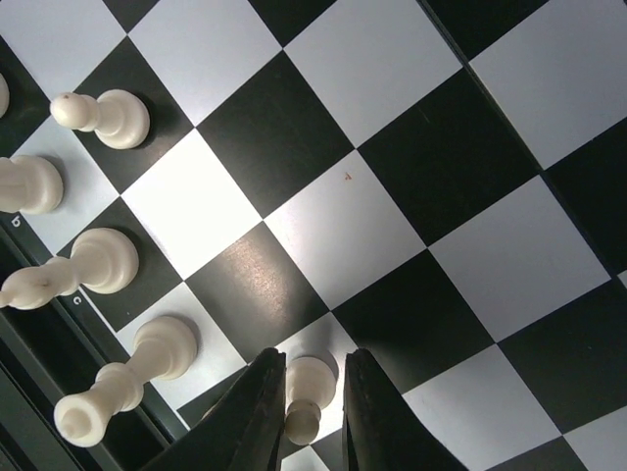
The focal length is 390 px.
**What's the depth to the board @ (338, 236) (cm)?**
roughly 10.3 cm

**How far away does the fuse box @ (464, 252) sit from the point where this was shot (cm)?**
not found

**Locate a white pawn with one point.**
(305, 400)

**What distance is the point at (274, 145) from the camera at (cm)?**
roughly 10.2 cm

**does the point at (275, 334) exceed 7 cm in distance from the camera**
yep

